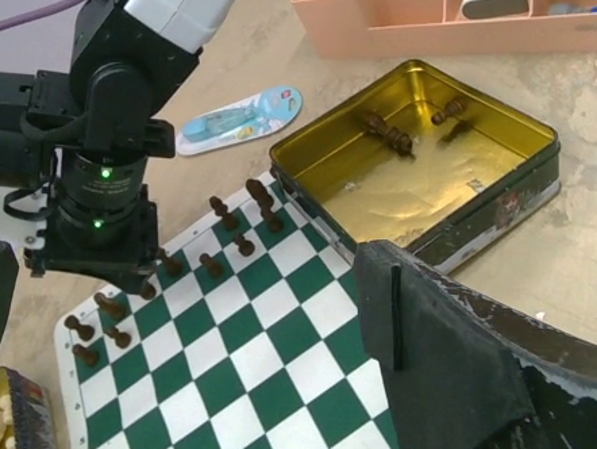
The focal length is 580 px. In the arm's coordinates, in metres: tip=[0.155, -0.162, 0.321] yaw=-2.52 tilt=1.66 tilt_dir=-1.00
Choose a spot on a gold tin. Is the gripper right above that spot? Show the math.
Gold tin: pixel (434, 196)
Spot straight below the gripper: below the image
Error right in the image ≈ 0.052 m
Error up in the image ≈ 0.249 m
Image right, in the arm's axes = (cos(yaw), sin(yaw)) = (cos(-2.52), sin(-2.52)) = (-0.813, -0.582)
Image up, in the arm's axes = (-sin(yaw), cos(yaw)) = (0.582, -0.813)
Move = error right * image right + error up * image up = 0.052 * (-0.813, -0.582) + 0.249 * (0.582, -0.813) = (0.103, -0.233) m
New position = tip + move = (0.155, -0.162) + (0.103, -0.233) = (0.258, -0.395) m
Distance to move = sqrt(0.103^2 + (-0.233)^2) = 0.255 m
Lined up (within 0.02 m)? 0.255 >= 0.02, so no
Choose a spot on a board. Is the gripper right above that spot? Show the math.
Board: pixel (239, 390)
Spot straight below the gripper: below the image
Error right in the image ≈ -0.143 m
Error up in the image ≈ 0.131 m
Image right, in the arm's axes = (cos(yaw), sin(yaw)) = (cos(-2.52), sin(-2.52)) = (-0.813, -0.582)
Image up, in the arm's axes = (-sin(yaw), cos(yaw)) = (0.582, -0.813)
Move = error right * image right + error up * image up = -0.143 * (-0.813, -0.582) + 0.131 * (0.582, -0.813) = (0.193, -0.023) m
New position = tip + move = (0.155, -0.162) + (0.193, -0.023) = (0.348, -0.185) m
Distance to move = sqrt(0.193^2 + (-0.023)^2) = 0.194 m
Lined up (within 0.02 m)? 0.194 >= 0.02, so no
